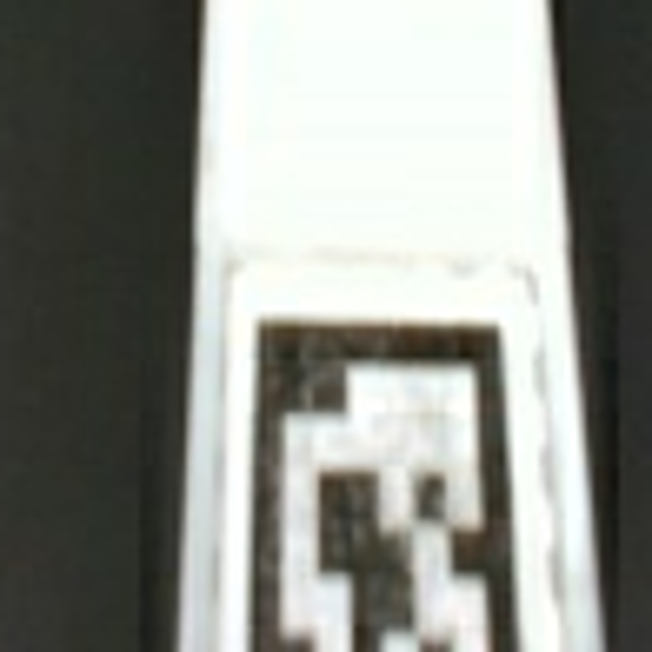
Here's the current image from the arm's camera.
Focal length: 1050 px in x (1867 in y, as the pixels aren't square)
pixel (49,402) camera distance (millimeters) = 116
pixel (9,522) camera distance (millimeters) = 112
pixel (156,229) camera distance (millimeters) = 124
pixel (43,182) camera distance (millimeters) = 125
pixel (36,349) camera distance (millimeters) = 118
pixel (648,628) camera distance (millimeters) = 110
